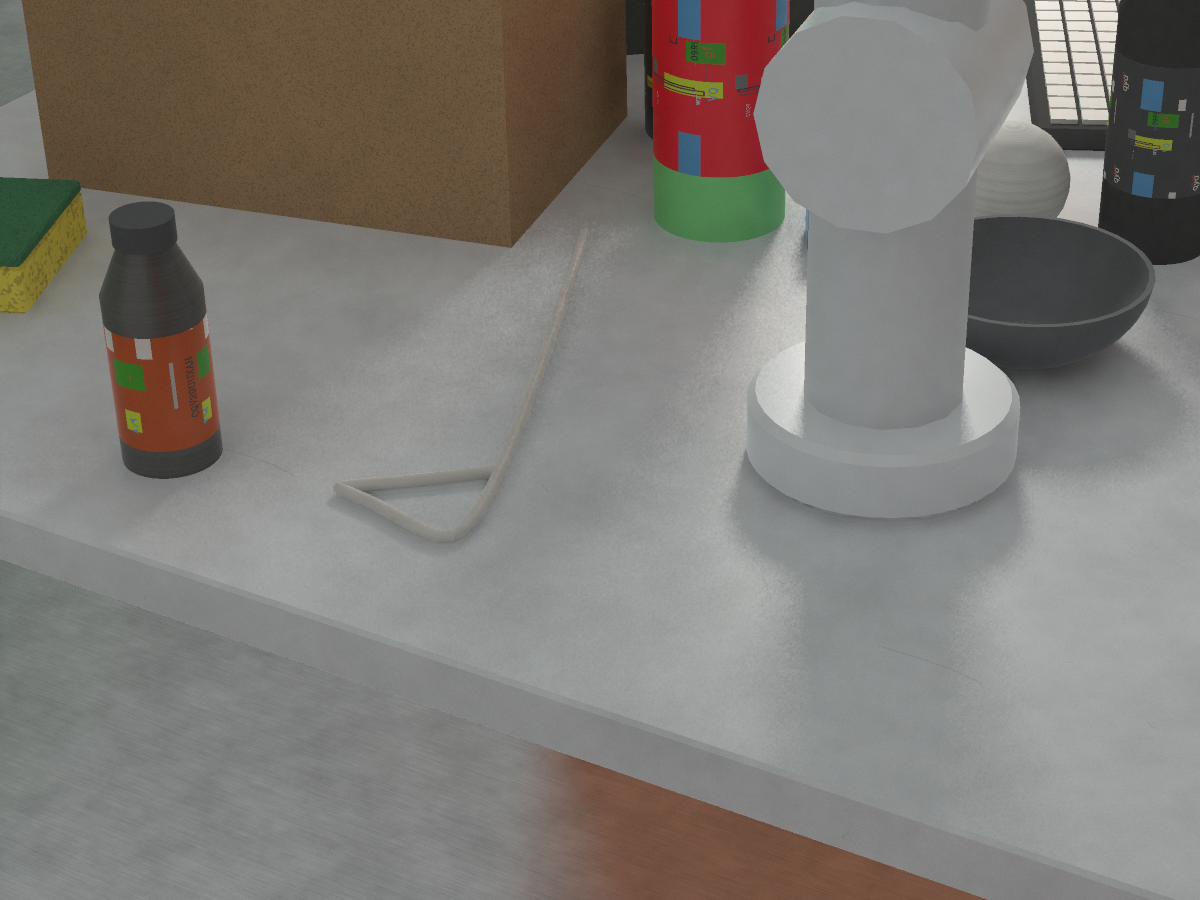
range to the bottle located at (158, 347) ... 1.10 m
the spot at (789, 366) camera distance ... 1.14 m
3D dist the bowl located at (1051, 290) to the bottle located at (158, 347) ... 0.47 m
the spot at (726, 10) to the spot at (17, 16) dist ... 3.07 m
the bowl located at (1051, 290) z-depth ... 1.26 m
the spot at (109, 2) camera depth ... 1.35 m
